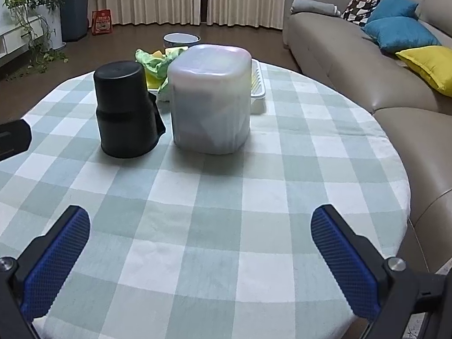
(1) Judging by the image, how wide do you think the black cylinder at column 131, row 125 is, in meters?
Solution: 0.082m
